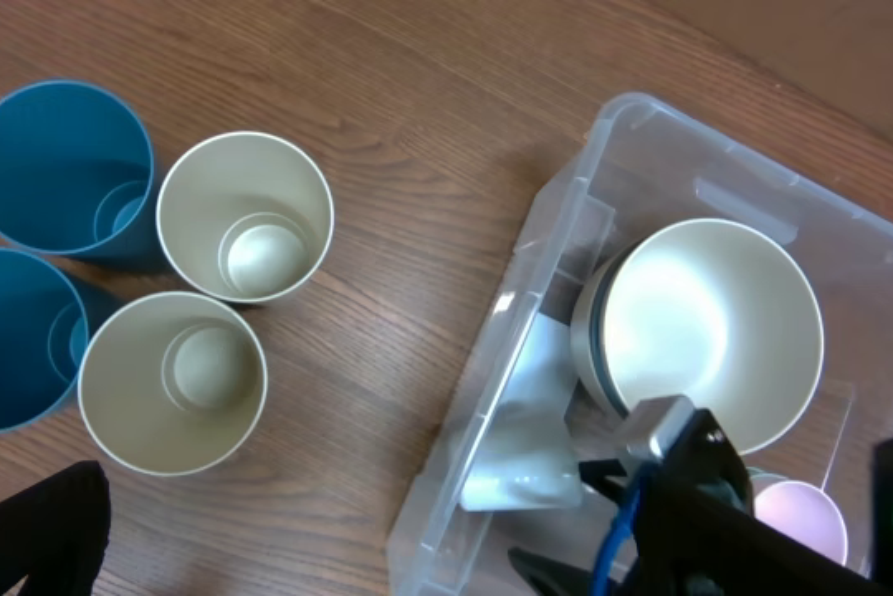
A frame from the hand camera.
- In which direction, right or left, would the dark blue cup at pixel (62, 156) travel across the frame if it were brought toward the middle?
- right
- Should an alarm that triggers when the dark blue cup is right of the gripper in the camera view stay silent?
- yes
- Sweeping your eyes across from the left edge, would the container at pixel (660, 173) be seen after or before the midpoint?
- after
